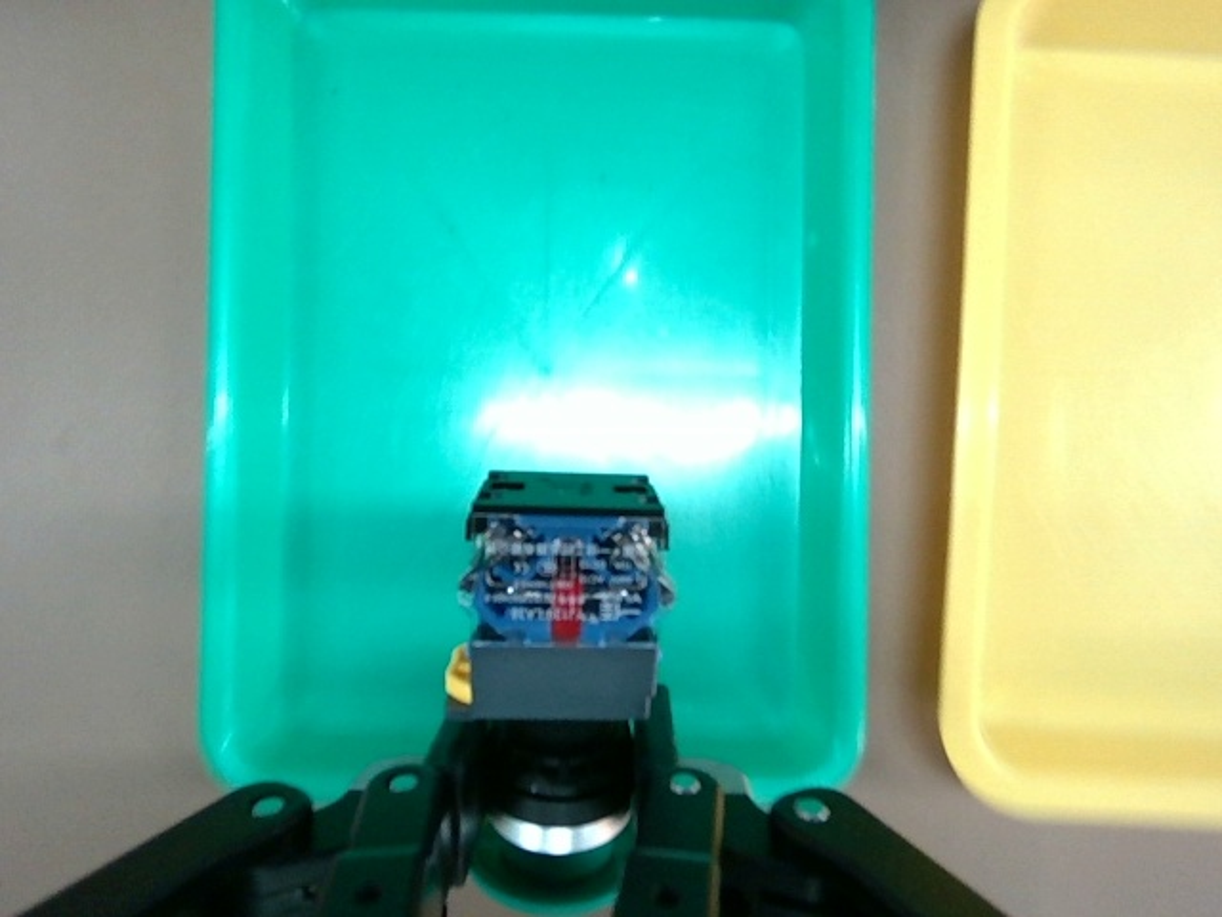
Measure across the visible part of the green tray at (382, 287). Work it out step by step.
Physical span: about 24.8 cm
Edge pixels: (208, 396), (868, 402)
Apparent span = sqrt((868 - 208)^2 + (402 - 396)^2) = 660 px
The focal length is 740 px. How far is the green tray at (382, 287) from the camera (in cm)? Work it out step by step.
Distance = focal length * physical span / apparent span = 740 * 24.8 / 660 = 27.8 cm
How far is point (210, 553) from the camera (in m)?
0.28
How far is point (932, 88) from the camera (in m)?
0.31
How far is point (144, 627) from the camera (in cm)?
29.7
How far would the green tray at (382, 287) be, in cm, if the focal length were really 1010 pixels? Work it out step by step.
Distance = focal length * physical span / apparent span = 1010 * 24.8 / 660 = 38.0 cm
